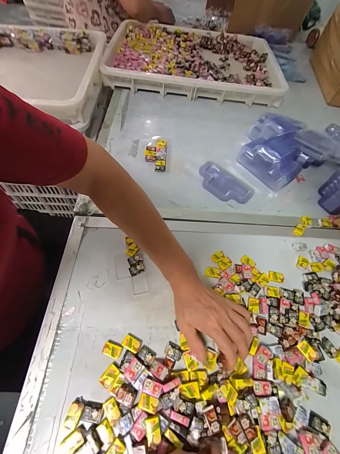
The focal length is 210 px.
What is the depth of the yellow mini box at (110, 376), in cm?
29.3
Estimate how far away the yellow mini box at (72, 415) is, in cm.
26.9
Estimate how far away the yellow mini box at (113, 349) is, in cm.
31.1
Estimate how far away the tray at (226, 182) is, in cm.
49.7
